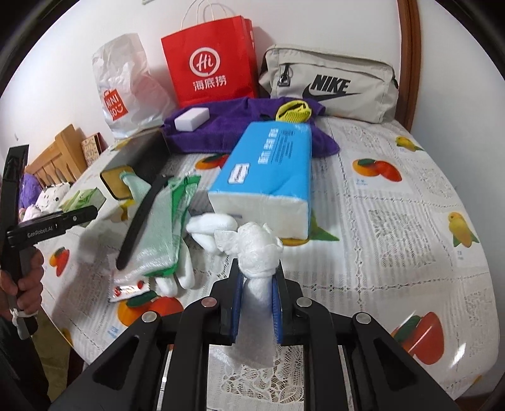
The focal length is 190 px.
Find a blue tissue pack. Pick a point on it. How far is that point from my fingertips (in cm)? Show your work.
Where the fingertips would meet: pixel (258, 268), depth: about 12.9 cm
Blue tissue pack: pixel (262, 184), depth: about 16.1 cm
Forward = object depth - fingertip depth = 16.1 - 12.9 = 3.2 cm
Right of the fingertips: about 0.3 cm
Down from the fingertips: about -6.2 cm
Straight-line distance = sqrt(forward^2 + right^2 + down^2) = sqrt(3.2^2 + 0.3^2 + (-6.2)^2) = 7.0 cm
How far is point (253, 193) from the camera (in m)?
0.157
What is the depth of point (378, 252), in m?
0.163
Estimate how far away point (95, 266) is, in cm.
18.5
